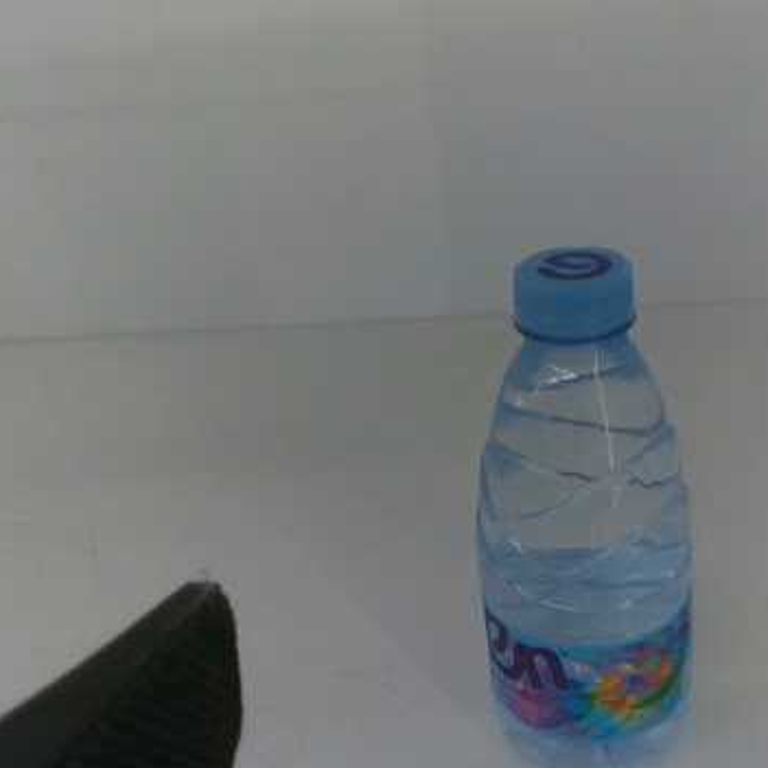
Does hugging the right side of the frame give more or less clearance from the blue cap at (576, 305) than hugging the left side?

less

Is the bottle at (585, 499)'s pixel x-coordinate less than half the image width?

no

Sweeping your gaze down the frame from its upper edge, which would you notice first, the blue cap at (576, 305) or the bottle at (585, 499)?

the blue cap

